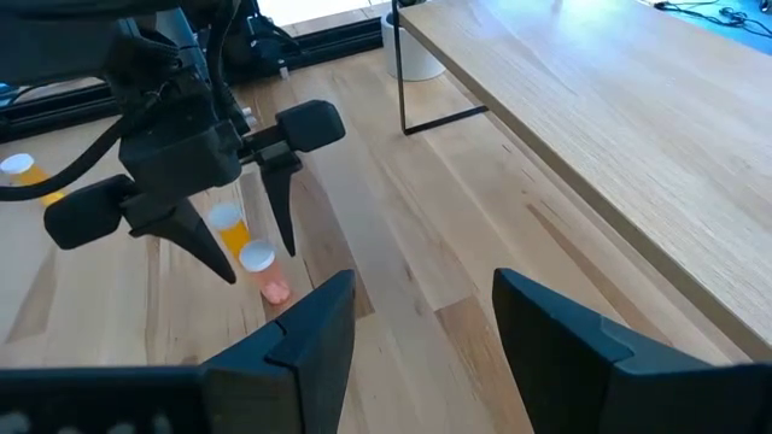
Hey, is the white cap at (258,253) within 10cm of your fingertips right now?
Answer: No.
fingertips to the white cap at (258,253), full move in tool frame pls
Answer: Left by 11.4cm, down by 7.3cm, forward by 17.1cm.
